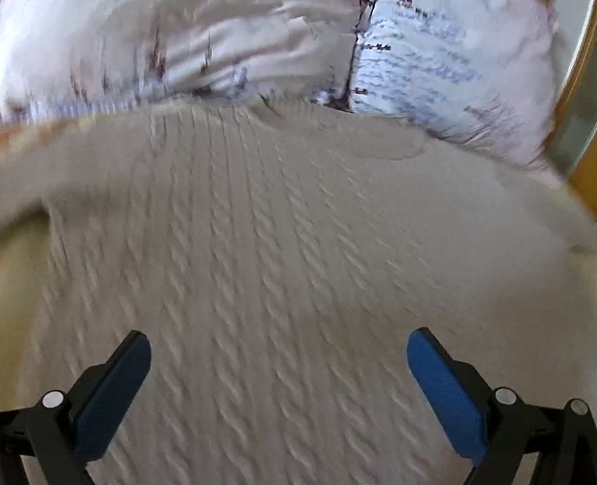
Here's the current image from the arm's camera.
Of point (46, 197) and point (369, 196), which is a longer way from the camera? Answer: point (369, 196)
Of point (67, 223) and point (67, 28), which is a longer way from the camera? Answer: point (67, 28)
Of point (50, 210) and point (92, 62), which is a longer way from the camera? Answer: point (92, 62)
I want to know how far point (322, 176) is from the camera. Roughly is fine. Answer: Estimated at 26 centimeters.
